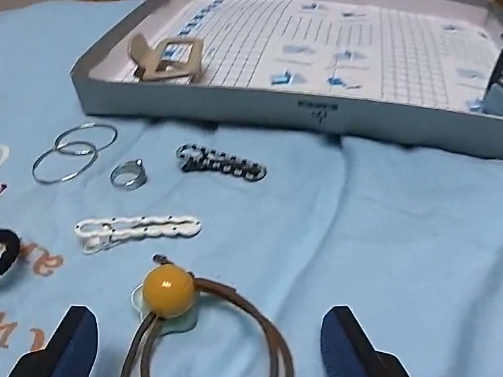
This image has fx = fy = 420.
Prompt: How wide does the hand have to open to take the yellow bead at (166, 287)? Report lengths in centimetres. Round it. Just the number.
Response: 2

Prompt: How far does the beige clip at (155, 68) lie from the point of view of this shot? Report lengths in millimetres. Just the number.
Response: 273

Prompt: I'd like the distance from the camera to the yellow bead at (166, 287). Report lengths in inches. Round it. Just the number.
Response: 5

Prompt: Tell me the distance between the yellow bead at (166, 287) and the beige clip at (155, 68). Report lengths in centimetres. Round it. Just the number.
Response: 19

